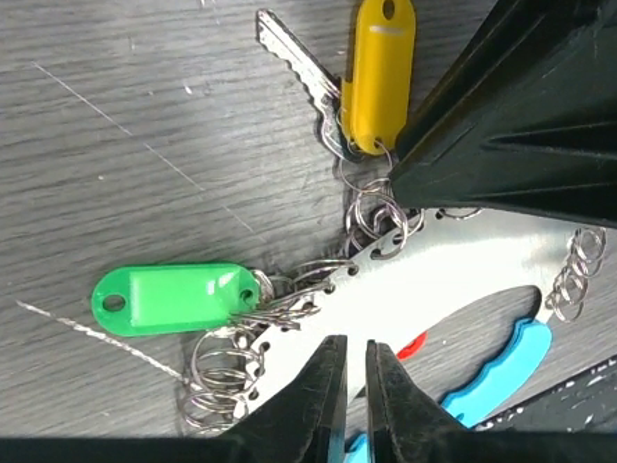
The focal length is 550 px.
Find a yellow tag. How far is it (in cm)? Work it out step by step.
Pixel: (378, 92)
Opposite edges: (353, 67), (410, 73)
Span in pixels = sqrt((410 - 353)^2 + (73 - 67)^2) = 57 px
Physical span: about 1.7 cm
Distance from the camera = focal length * physical span / span in pixels = 550 * 1.7 / 57 = 16.4 cm
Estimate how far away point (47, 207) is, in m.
0.14
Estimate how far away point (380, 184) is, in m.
0.19
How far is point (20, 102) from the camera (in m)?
0.13
